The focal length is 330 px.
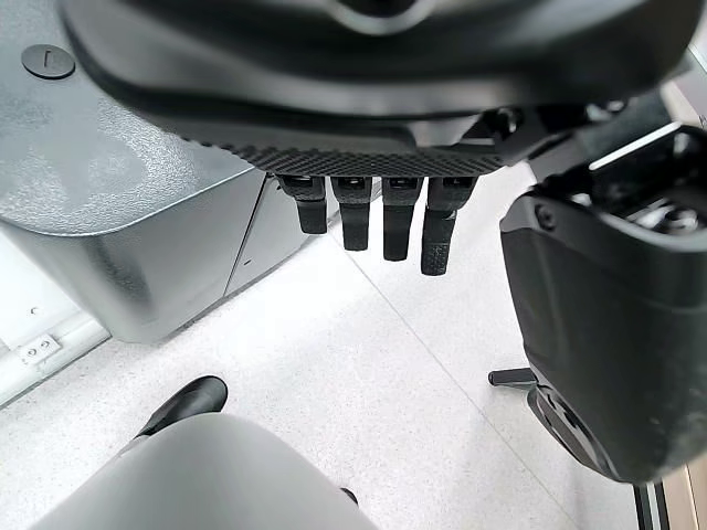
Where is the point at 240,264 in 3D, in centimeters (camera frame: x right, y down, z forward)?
(-16.8, -1.3, 42.5)

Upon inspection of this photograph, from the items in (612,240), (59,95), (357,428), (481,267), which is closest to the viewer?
(612,240)

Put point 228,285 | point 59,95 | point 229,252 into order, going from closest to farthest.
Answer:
point 59,95 → point 229,252 → point 228,285

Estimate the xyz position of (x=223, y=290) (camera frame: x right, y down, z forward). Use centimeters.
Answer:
(-21.5, 2.3, 48.5)

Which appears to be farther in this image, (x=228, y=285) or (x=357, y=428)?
(x=357, y=428)

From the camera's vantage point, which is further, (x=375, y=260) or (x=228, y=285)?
(x=375, y=260)

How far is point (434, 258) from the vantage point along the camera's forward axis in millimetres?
155

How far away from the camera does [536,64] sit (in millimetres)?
49

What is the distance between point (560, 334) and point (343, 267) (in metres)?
0.647

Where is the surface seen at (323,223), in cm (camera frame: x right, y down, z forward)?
(-2.2, -2.3, 14.9)

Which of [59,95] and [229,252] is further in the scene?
[229,252]

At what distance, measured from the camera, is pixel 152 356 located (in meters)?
0.519

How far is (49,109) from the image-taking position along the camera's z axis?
16.1cm

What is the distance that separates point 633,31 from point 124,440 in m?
0.637

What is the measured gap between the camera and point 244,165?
223 millimetres

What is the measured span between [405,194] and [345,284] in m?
0.574

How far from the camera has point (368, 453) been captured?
607 mm

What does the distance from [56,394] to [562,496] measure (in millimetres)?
969

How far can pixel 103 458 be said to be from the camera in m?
0.458

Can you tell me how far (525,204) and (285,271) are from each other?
2.024 feet

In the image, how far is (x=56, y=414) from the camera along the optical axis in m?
0.449

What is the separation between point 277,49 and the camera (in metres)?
0.056

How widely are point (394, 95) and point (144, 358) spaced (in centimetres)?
59.7
